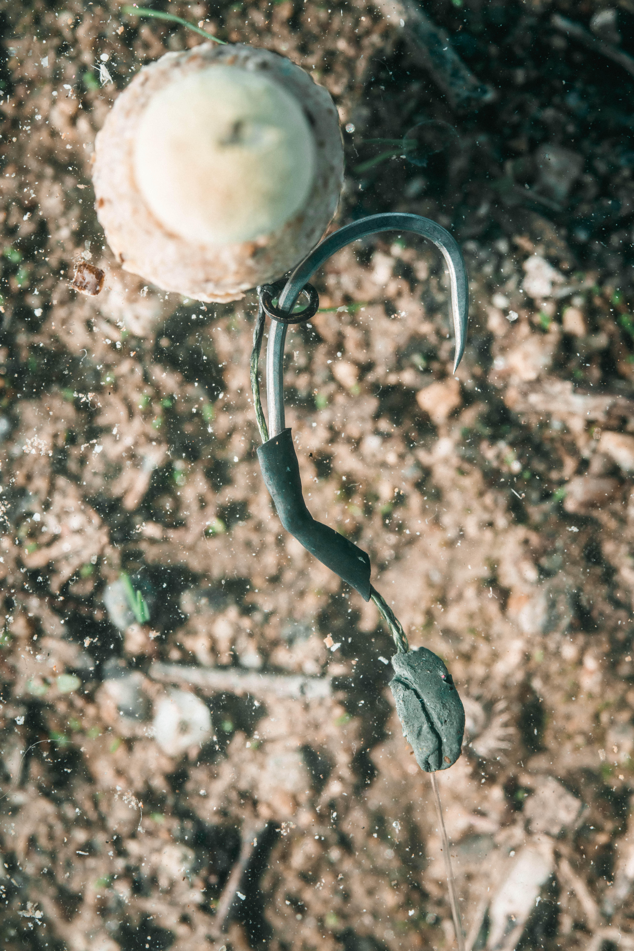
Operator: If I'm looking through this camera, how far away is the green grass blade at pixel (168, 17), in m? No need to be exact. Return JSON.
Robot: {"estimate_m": 0.05}
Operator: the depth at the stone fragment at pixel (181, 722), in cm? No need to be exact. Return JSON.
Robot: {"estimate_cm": 5}
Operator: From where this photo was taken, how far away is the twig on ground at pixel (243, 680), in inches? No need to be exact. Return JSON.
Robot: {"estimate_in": 2}
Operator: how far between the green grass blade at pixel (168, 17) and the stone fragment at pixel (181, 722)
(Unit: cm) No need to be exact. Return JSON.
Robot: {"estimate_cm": 5}
